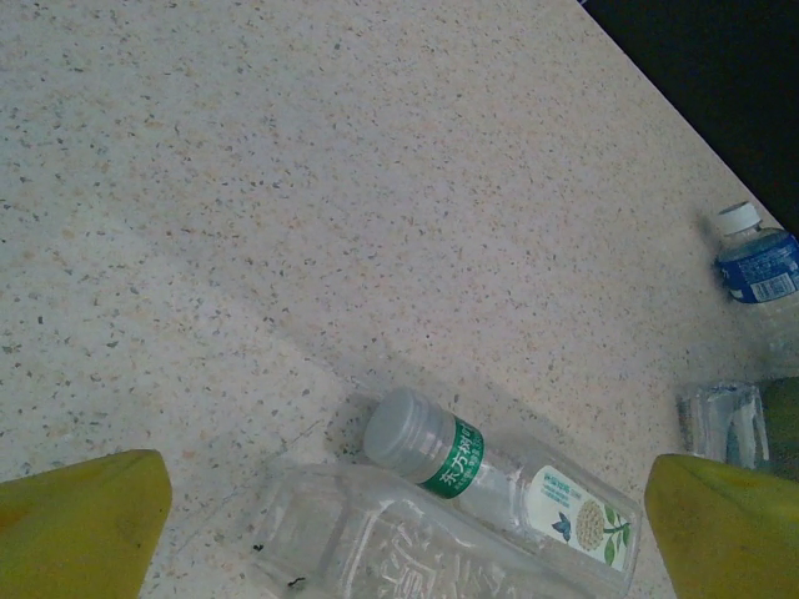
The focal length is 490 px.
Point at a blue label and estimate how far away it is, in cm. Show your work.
Location: (762, 277)
Edge pixels: (757, 252), (773, 298)
Size in pixels = sqrt((773 - 757)^2 + (298 - 252)^2) = 49 px
Real size: about 4.5 cm
Depth = focal length * real size / size in pixels = 490 * 4.5 / 49 = 45.0 cm
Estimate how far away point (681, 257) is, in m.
0.45
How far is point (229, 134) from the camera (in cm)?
26.1
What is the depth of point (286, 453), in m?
0.24
